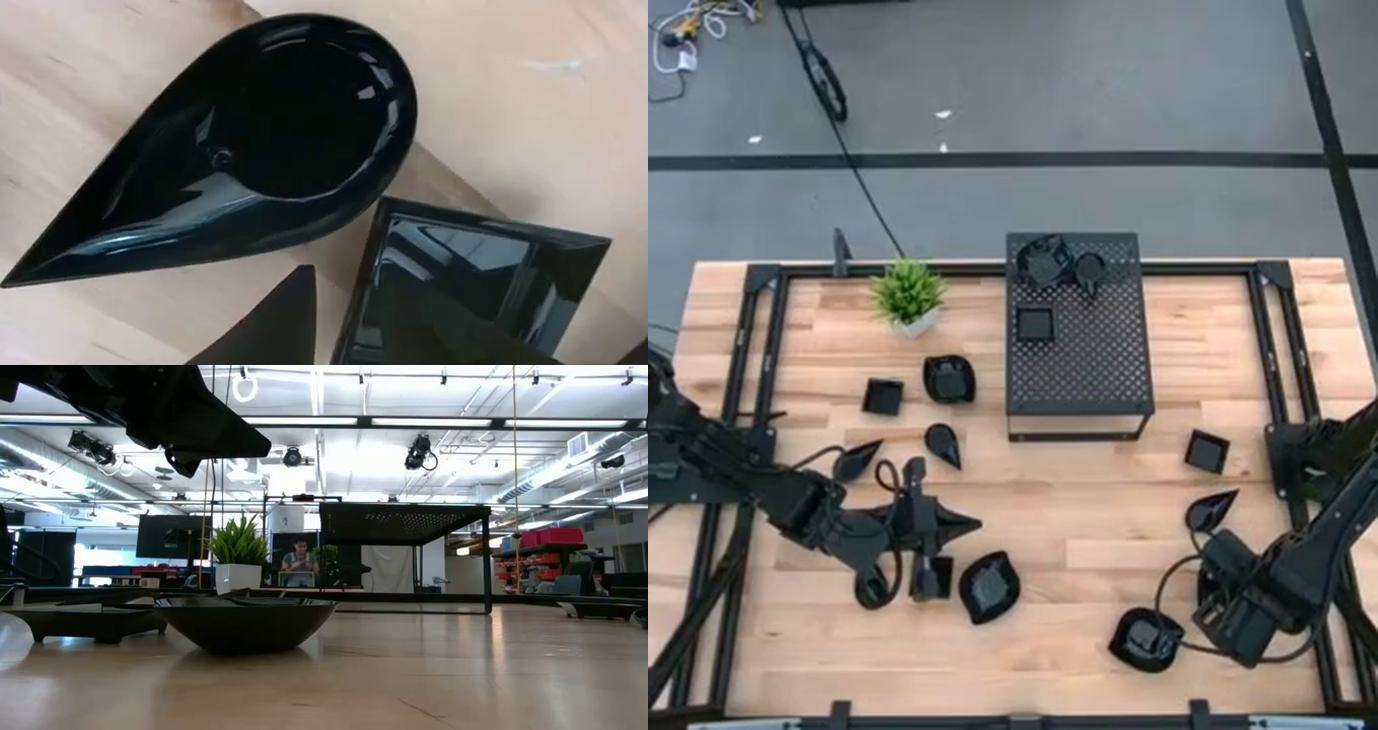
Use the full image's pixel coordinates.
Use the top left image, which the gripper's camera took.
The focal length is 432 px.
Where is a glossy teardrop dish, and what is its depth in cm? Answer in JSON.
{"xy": [248, 166], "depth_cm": 9.3}
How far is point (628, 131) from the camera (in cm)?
11.4
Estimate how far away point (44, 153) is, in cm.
10.5
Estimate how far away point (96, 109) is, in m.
0.102
